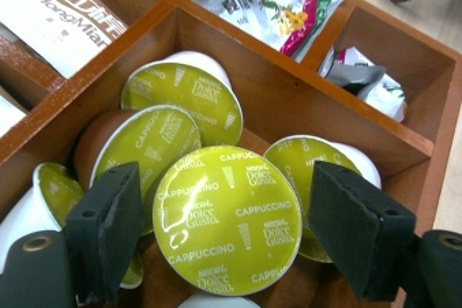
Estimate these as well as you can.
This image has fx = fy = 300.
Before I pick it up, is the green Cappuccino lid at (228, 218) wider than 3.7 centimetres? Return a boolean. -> true
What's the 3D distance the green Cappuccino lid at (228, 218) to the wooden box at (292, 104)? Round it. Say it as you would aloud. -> six centimetres
